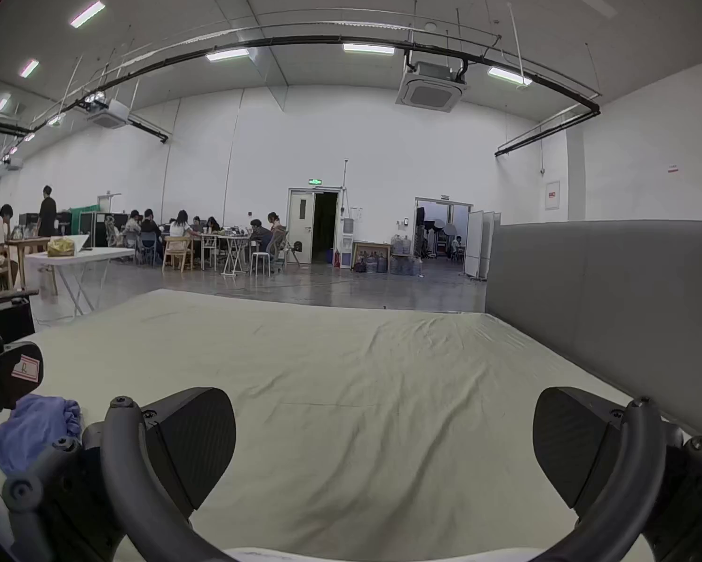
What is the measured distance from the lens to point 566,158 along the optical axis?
555.5cm

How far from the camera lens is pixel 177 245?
4709 millimetres

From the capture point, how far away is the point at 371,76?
19.546 ft

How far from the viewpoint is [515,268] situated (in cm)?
111.0

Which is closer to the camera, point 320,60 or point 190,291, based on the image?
point 190,291

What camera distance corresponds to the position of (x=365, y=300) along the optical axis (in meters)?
3.958

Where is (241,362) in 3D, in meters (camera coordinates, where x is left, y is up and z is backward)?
(0.319, -0.235, -0.715)

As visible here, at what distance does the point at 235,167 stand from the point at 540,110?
9551mm

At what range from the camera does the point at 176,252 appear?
15.494 ft

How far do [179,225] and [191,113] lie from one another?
511.8 cm

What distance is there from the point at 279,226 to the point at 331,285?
1.781m

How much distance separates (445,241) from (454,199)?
1611 millimetres

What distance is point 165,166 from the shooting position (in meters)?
7.001

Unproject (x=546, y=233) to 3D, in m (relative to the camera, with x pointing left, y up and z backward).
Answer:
(-0.791, 0.188, -0.880)

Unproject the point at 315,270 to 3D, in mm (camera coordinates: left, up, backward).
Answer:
(881, 241, -6508)

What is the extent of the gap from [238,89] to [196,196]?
3614 mm

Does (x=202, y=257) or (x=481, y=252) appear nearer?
(x=202, y=257)

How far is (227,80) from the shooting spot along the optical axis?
599.1 centimetres

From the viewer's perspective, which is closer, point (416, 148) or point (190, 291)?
point (190, 291)

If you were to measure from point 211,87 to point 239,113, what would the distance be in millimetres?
1458

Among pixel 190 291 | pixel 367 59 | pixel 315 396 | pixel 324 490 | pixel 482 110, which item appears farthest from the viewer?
pixel 482 110

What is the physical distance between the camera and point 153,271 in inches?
180.22

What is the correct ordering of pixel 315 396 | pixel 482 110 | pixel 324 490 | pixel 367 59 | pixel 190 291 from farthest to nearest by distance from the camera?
pixel 482 110, pixel 367 59, pixel 190 291, pixel 315 396, pixel 324 490
